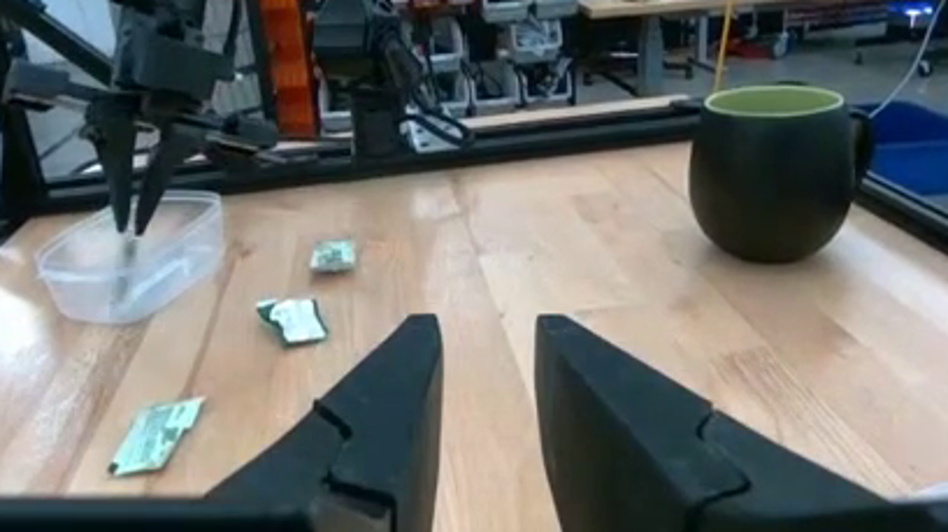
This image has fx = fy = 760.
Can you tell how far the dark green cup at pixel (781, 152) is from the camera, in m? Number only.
0.464
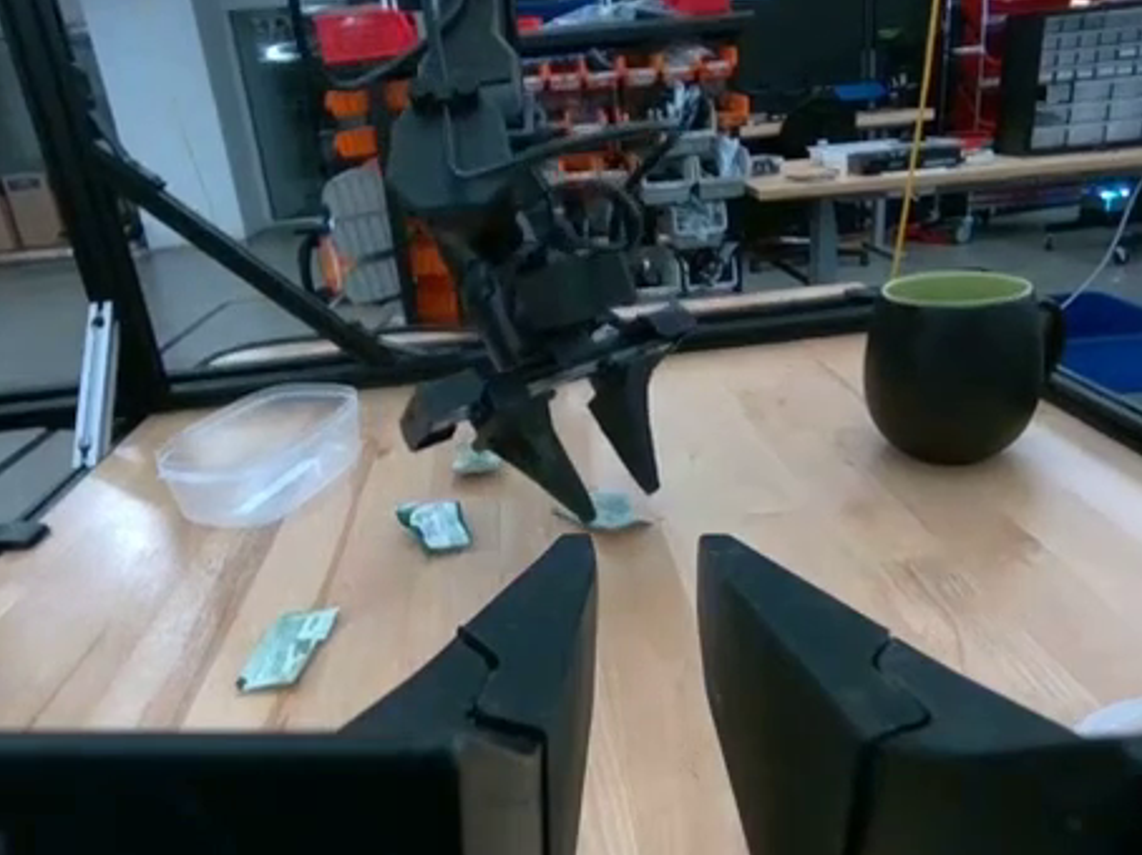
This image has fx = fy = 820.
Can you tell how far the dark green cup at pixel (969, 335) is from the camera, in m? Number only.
0.463
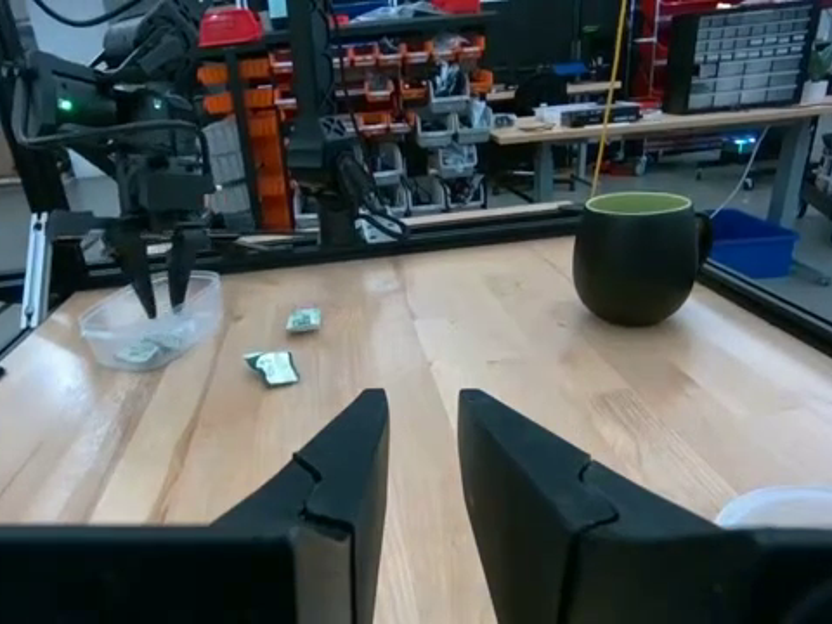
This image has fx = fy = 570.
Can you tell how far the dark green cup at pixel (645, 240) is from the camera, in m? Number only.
0.456
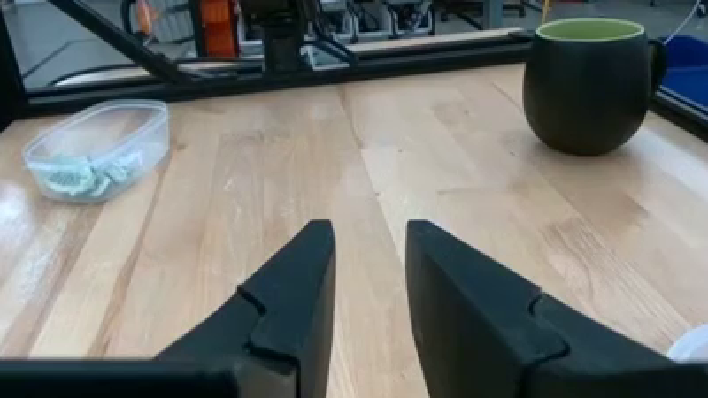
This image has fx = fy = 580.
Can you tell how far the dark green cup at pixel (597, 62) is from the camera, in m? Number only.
0.456
